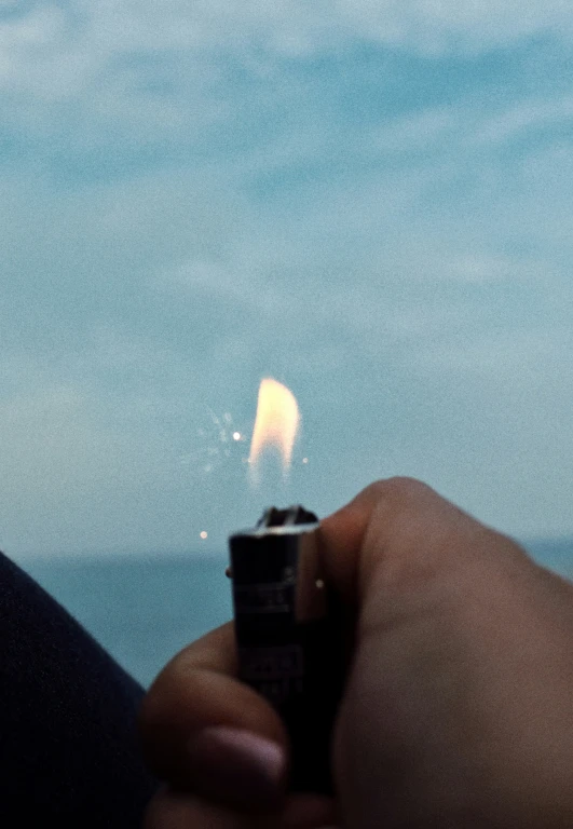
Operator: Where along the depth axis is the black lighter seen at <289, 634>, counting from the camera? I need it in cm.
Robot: 37.2 cm.
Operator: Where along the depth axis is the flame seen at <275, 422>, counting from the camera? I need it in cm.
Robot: 44.9 cm.
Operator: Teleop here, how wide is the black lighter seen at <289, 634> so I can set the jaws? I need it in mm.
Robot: 23 mm.
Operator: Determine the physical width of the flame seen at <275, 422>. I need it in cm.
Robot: 1.2 cm.
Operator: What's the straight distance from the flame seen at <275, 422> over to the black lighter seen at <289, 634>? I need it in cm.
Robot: 9.1 cm.
